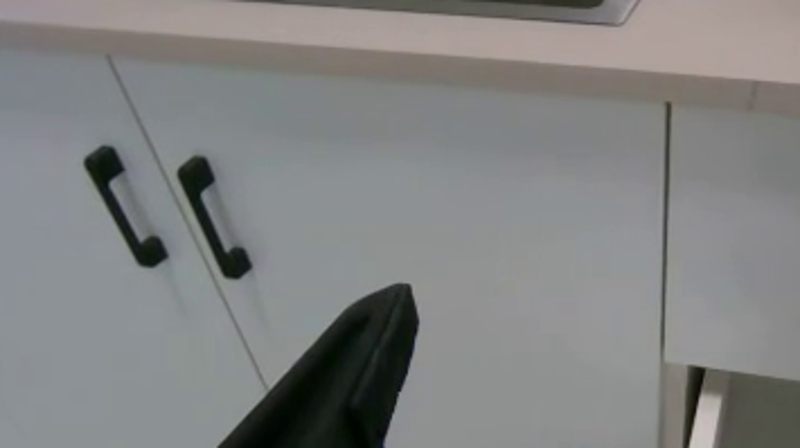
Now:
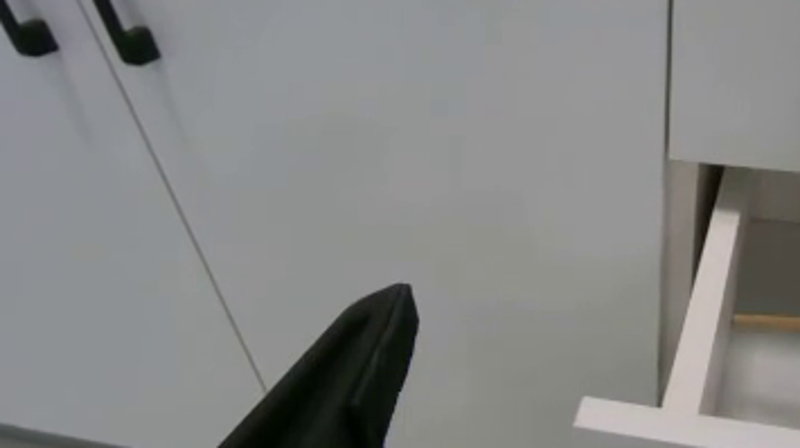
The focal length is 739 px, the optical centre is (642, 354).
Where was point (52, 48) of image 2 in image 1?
[163, 257]
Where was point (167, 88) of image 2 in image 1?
[257, 292]
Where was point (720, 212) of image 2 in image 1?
[705, 396]
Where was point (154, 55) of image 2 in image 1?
[248, 268]
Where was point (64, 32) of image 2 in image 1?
[174, 247]
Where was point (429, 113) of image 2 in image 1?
[472, 321]
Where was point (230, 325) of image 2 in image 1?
out of view
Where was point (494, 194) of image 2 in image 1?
[523, 377]
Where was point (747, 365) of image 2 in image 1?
out of view
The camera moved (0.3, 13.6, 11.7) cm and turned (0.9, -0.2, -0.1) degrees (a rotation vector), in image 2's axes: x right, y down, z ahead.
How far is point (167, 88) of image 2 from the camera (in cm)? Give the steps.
In image 1: (257, 292)
Lens distortion: small
With the camera's turn undone = (257, 292) rotated by (-0.9, 0.2, 0.1) degrees = (261, 303)
Shift in y = 303 - 88 = 215 px
Pixels from centre = 303 - 354 = -51 px
Depth = (focal length * move down - pixels from centre * move ahead) / shift = (739 * 13.6 - (-51) * 11.7) / 215 = (10050.4 - (-596.7)) / 215 = 10647.1 / 215 = 49.5 cm
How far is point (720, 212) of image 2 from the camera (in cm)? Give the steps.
In image 1: (705, 396)
Lens distortion: small
With the camera's turn undone = (705, 396) rotated by (-0.9, 0.2, 0.1) degrees = (708, 408)
Shift in y = 408 - 212 = 196 px
Pixels from centre = 408 - 354 = 54 px
Depth = (focal length * move down - pixels from centre * move ahead) / shift = (739 * 13.6 - 54 * 11.7) / 196 = (10050.4 - 631.8) / 196 = 9418.6 / 196 = 48.1 cm
